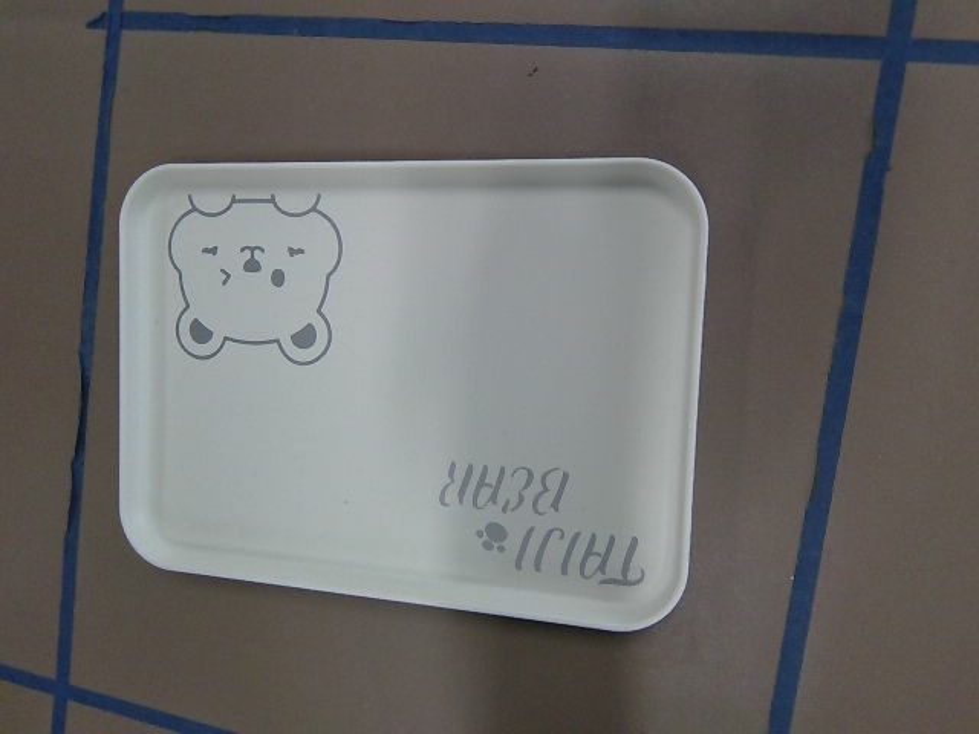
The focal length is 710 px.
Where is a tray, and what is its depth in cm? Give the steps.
Pixel: (409, 378)
Opposite edges: (122, 387), (697, 395)
Size in pixels = sqrt((697 - 122)^2 + (395 - 387)^2) = 575 px
True size: about 30.9 cm
Depth = focal length * true size / size in pixels = 710 * 30.9 / 575 = 38.2 cm
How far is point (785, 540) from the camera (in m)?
0.329
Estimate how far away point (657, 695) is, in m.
0.348
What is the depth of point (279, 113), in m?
0.375
